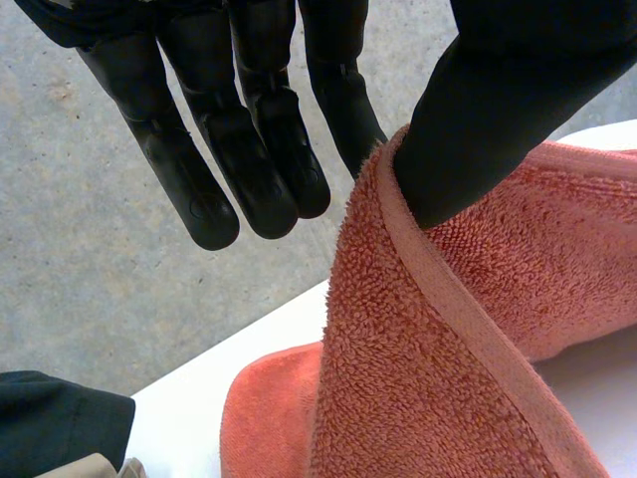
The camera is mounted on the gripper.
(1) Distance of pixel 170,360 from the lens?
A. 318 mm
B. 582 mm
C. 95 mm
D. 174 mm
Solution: B.
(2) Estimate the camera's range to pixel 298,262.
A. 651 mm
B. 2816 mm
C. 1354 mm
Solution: A.
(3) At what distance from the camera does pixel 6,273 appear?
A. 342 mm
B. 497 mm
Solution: B.
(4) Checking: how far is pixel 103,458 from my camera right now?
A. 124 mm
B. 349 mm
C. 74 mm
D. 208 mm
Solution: D.
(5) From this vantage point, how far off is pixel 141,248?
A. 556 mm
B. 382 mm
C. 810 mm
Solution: A.
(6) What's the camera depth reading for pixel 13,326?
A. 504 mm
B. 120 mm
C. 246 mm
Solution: A.
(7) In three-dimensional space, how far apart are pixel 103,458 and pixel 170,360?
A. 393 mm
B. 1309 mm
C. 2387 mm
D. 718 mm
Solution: A.
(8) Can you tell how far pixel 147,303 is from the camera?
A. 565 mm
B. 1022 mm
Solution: A.
